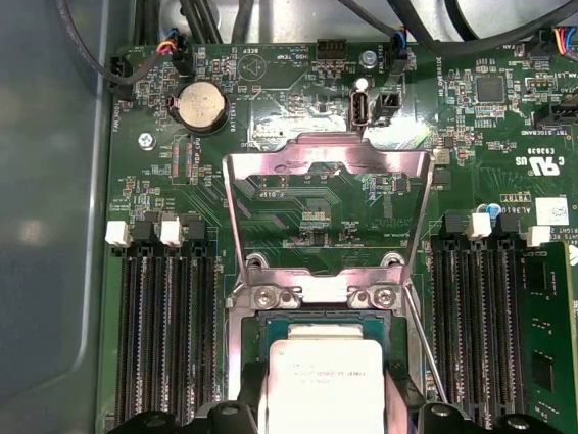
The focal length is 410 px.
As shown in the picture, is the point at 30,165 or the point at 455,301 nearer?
the point at 30,165

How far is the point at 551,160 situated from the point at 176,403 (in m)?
0.182

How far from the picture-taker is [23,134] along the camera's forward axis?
12.6cm

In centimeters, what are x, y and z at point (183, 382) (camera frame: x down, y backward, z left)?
(6.5, -16.0, 4.1)

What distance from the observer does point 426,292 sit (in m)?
0.160

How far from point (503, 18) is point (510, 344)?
148 mm

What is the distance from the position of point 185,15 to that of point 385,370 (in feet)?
0.588

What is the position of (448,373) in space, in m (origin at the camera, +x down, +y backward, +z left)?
(0.061, -0.155, -0.062)

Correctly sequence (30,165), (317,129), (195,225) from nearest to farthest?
(30,165) < (195,225) < (317,129)

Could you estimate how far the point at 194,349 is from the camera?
0.161m

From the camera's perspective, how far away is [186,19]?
19.2cm

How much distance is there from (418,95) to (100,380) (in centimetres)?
17.5

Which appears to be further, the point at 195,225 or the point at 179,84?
the point at 179,84

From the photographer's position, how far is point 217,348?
0.161 m

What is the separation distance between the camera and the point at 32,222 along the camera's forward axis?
0.130 metres

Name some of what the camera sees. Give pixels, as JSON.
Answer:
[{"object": "cpu cover", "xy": [328, 156]}]

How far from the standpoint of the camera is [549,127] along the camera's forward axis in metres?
0.166

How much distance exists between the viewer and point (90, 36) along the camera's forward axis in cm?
16.3
